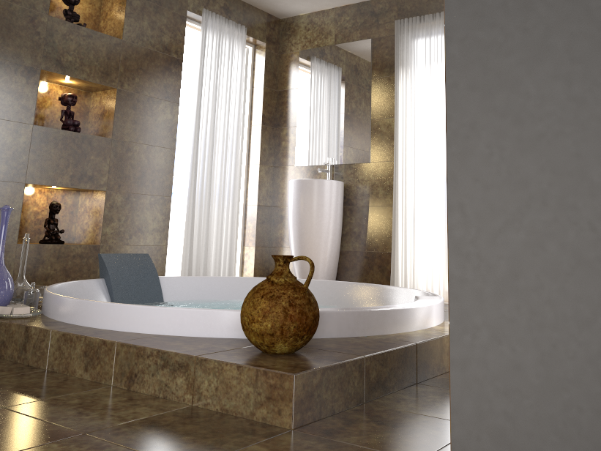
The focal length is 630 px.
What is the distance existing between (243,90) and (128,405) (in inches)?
169

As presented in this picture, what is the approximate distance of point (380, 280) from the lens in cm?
514

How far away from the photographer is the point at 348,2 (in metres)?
5.34

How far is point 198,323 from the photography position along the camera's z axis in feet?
7.13

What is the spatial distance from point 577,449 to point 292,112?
5207mm

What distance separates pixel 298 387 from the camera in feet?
5.44

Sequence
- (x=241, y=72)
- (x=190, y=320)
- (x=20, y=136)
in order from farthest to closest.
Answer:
(x=241, y=72) → (x=20, y=136) → (x=190, y=320)

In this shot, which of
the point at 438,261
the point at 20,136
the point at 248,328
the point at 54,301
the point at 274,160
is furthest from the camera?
the point at 274,160

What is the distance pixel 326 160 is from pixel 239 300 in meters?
2.03

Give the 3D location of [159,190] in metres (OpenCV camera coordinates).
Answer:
(-1.04, -0.26, 4.75)

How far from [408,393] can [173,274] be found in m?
4.24

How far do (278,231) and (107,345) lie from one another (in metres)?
3.73

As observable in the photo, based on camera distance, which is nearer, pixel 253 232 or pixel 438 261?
pixel 438 261

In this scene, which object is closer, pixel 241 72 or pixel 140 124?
pixel 140 124

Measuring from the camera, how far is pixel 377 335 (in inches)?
91.3

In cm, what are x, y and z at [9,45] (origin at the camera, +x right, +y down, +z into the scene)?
(-176, -108, 374)

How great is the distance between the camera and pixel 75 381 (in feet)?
6.81

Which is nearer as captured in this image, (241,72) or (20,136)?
(20,136)

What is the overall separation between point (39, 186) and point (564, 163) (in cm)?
396

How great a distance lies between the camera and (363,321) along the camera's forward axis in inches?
90.3

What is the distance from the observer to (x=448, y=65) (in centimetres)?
76

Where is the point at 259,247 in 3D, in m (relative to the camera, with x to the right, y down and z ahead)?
(-0.36, 0.18, 5.70)

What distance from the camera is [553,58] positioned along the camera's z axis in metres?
0.68
